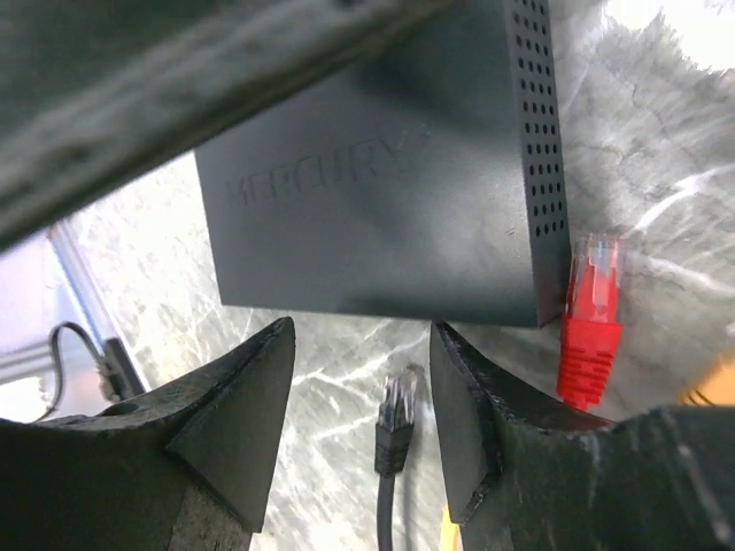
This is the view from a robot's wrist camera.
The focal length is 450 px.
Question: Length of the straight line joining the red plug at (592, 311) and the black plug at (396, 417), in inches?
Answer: about 3.6 in

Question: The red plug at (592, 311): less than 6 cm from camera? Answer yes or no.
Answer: no

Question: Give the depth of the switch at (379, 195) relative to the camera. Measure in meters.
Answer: about 0.136 m

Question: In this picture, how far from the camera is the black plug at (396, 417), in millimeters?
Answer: about 176 mm

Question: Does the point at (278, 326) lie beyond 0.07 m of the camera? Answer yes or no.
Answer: yes

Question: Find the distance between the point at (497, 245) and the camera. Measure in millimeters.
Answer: about 113 mm

